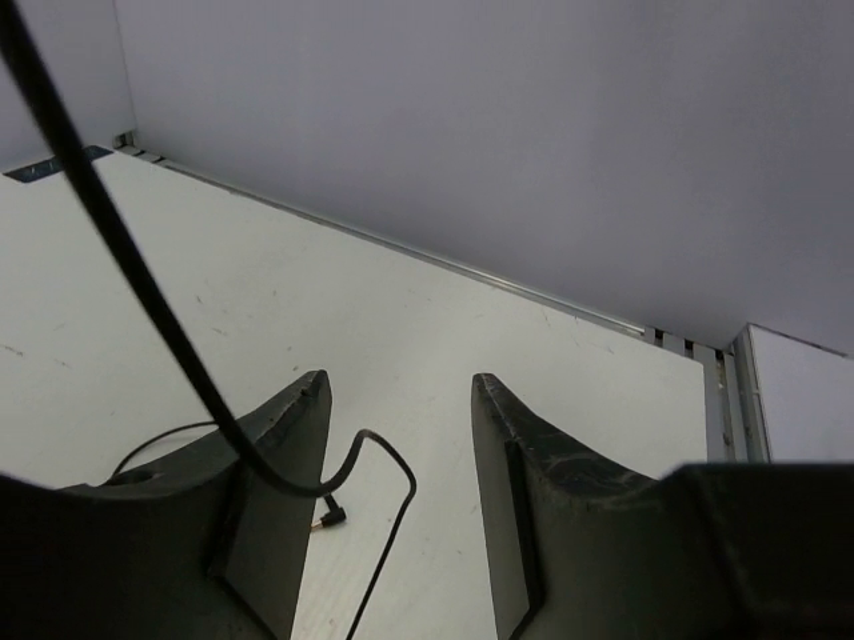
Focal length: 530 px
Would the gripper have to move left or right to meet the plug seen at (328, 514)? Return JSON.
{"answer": "left"}
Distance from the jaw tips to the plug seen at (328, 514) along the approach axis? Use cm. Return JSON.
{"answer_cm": 2.3}
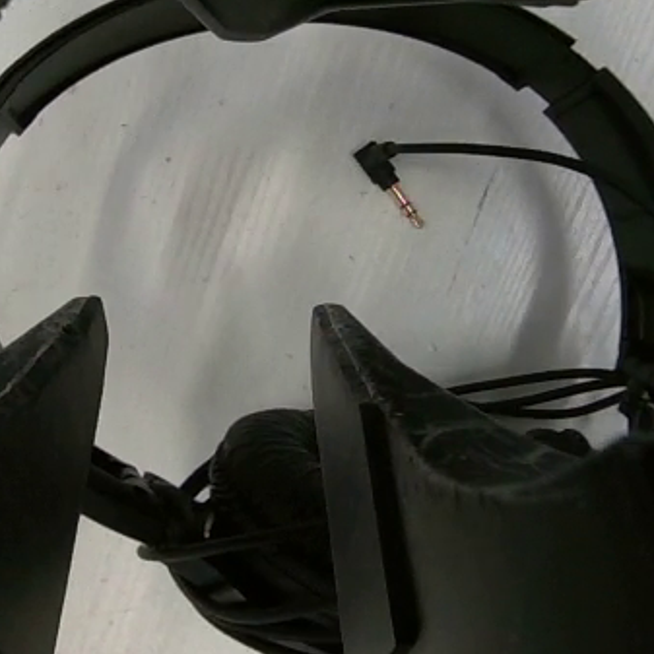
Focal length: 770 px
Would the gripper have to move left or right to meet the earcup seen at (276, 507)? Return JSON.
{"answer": "right"}
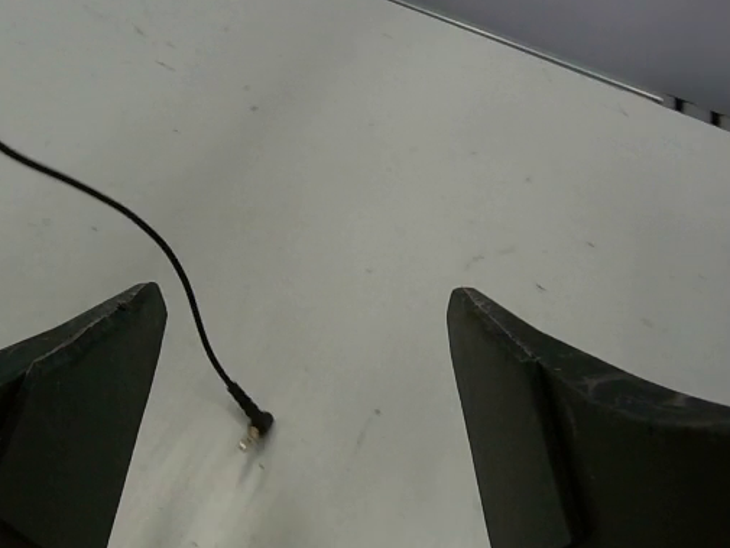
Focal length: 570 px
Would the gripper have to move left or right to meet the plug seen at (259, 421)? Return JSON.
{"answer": "left"}
